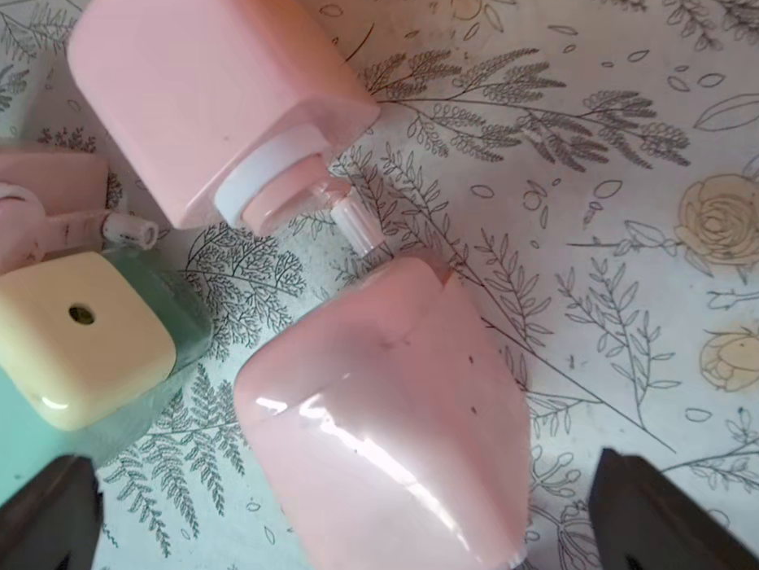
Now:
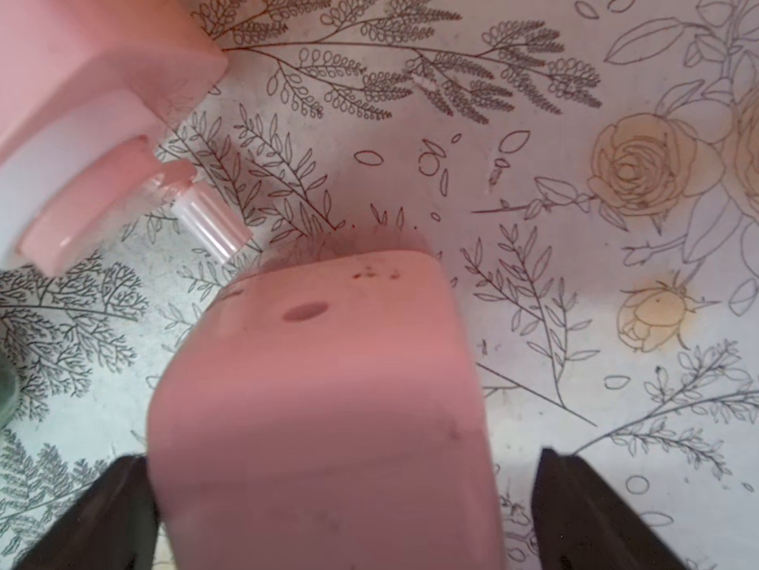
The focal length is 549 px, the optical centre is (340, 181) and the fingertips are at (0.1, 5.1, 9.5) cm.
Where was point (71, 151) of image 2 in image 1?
[278, 157]
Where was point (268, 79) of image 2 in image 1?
[408, 125]
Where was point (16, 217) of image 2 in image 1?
[244, 195]
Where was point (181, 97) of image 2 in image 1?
[344, 134]
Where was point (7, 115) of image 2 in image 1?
[250, 132]
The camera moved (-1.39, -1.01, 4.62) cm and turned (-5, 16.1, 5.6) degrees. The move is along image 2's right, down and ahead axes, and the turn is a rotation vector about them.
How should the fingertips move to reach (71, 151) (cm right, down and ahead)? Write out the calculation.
In image 1: (278, 157)
Lens distortion: small
With the camera's turn undone = (278, 157) rotated by (5, -16.1, -5.6) degrees = (106, 119)
Shift in x = 106 - 71 = 35 px
Pixels from centre = 106 - 340 = -234 px
Depth = (focal length * move right - pixels from centre * move ahead) / shift = (549 * (-1.39) - (-234) * 4.62) / 35 = (-763.11 - (-1081.08)) / 35 = 317.97 / 35 = 9.1 cm
Right of the camera = (x - centre x) * depth / focal length = (71 - 340) * 9.1 / 549 = -4.5 cm
Down from the camera = (y - centre y) * depth / focal length = (151 - 181) * 9.1 / 549 = -0.5 cm
Offset = (right, down, depth) - fingertips = (-4.5, -0.5, 9.1) - (0.1, 5.1, 9.5) = (-4.6, -5.6, -0.4) cm
Would the fingertips close on that exact spot? no
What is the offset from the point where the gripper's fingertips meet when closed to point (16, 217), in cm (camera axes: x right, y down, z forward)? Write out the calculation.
In image 1: (244, 195)
Lens distortion: small
With the camera's turn undone = (244, 195) rotated by (5, -16.1, -5.6) degrees = (72, 164)
Shift in x = 72 - 16 = 56 px
Pixels from centre = 72 - 340 = -268 px
Depth = (focal length * move right - pixels from centre * move ahead) / shift = (549 * (-1.39) - (-268) * 4.62) / 56 = (-763.11 - (-1238.16)) / 56 = 475.05 / 56 = 8.5 cm
Right of the camera = (x - centre x) * depth / focal length = (16 - 340) * 8.5 / 549 = -5.0 cm
Down from the camera = (y - centre y) * depth / focal length = (217 - 181) * 8.5 / 549 = 0.6 cm
Offset = (right, down, depth) - fingertips = (-5.0, 0.6, 8.5) - (0.1, 5.1, 9.5) = (-5.1, -4.5, -1.0) cm
Would the fingertips close on that exact spot? no
